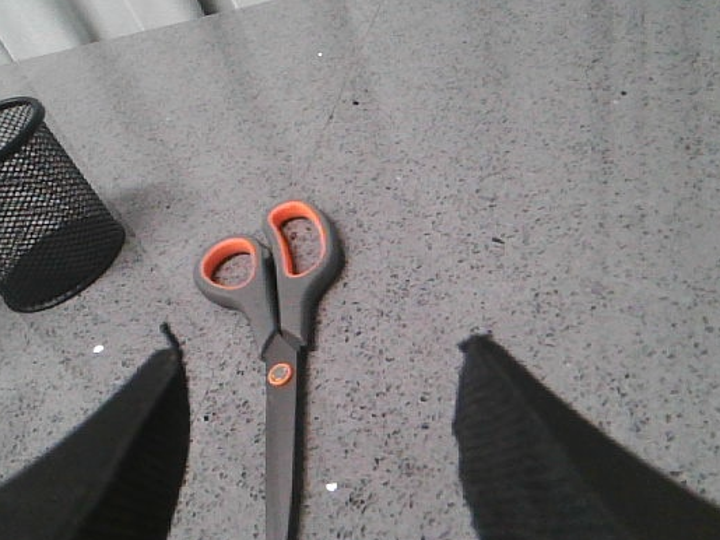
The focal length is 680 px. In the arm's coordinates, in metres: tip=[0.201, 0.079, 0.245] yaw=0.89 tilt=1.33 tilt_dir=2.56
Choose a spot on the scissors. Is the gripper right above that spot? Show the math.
Scissors: pixel (274, 308)
Going straight down, the gripper lands: below the image
Offset right in the image ≈ -0.075 m
Offset up in the image ≈ 0.162 m
Image right, in the arm's axes = (cos(yaw), sin(yaw)) = (cos(0.89), sin(0.89)) = (0.629, 0.777)
Image up, in the arm's axes = (-sin(yaw), cos(yaw)) = (-0.777, 0.629)
Move = offset right × image right + offset up × image up = -0.075 × (0.629, 0.777) + 0.162 × (-0.777, 0.629) = (-0.173, 0.044) m
Target = tip + move = (0.201, 0.079) + (-0.173, 0.044) = (0.028, 0.123) m
Distance to move = √((-0.173)² + 0.044²) = 0.179 m
Lined up (within 0.02 m)? 0.179 ≥ 0.02, so no
